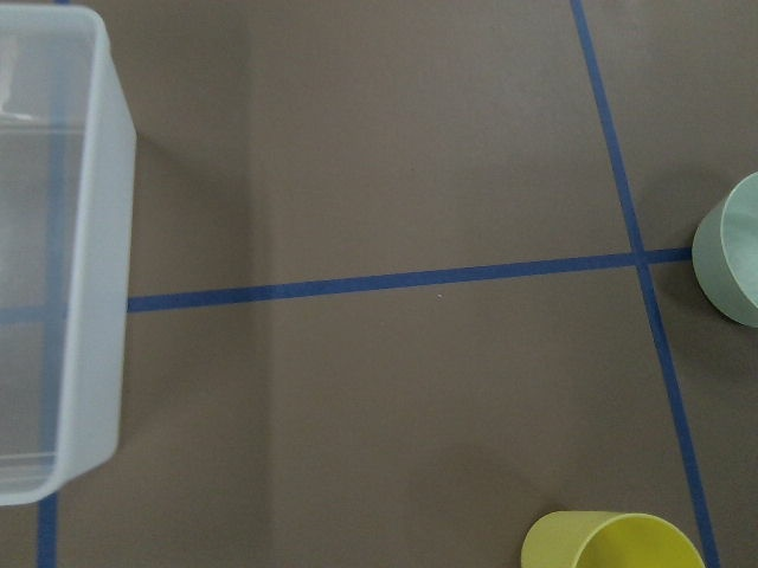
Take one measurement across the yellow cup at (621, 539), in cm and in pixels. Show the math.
Real size ≈ 8.9 cm
Opposite edges: (525, 539), (688, 539)
Apparent size = 688 - 525 = 163 px
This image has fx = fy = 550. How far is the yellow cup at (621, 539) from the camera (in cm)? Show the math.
Depth = focal length × real size / apparent size = 550 × 8.9 / 163 = 30.0 cm
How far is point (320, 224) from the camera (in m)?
0.37
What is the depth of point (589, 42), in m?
0.45
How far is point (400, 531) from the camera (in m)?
0.33
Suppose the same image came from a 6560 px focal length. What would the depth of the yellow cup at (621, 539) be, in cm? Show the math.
Depth = focal length × real size / apparent size = 6560 × 8.9 / 163 = 358.2 cm
